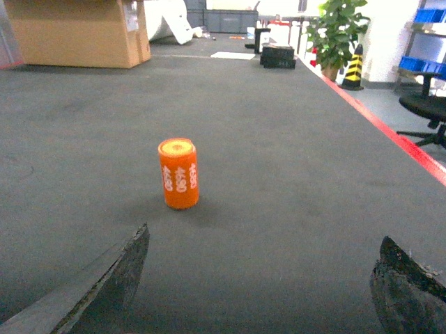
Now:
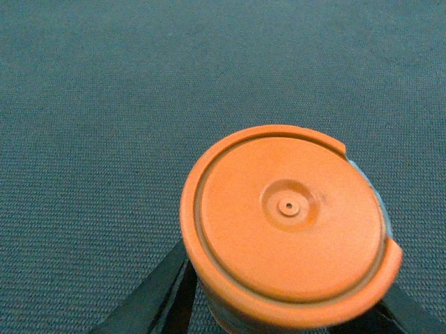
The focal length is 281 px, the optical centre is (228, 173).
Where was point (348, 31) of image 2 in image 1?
[242, 132]
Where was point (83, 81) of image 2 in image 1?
[120, 148]
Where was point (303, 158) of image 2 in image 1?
[179, 146]
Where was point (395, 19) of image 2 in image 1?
[266, 128]
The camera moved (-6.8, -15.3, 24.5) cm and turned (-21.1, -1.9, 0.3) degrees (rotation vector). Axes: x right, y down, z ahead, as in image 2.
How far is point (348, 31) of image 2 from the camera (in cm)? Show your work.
In image 1: (242, 132)
Lens distortion: small
Without the rotation = (242, 132) rotated by (21.1, 1.9, -0.3) degrees = (253, 14)
Shift in x = 253 − 348 = -95 px
Pixels from centre = 253 − 228 = 25 px
Depth = (focal length × move right − pixels from centre × move ahead) / shift = (281 × (-6.8) − 25 × 24.5) / (-95) = (-1910.8 − 612.5) / (-95) = -2523.3 / (-95) = 26.6 cm
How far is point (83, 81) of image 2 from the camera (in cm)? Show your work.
In image 1: (120, 148)
Lens distortion: small
Without the rotation = (120, 148) rotated by (21.1, 1.9, -0.3) degrees = (119, 37)
Shift in y = 37 − 81 = -44 px
Pixels from centre = 37 − 173 = -136 px
Depth = (focal length × move down − pixels from centre × move ahead) / shift = (281 × (-15.3) − (-136) × 24.5) / (-44) = (-4299.3 − (-3332)) / (-44) = -967.3 / (-44) = 22.0 cm
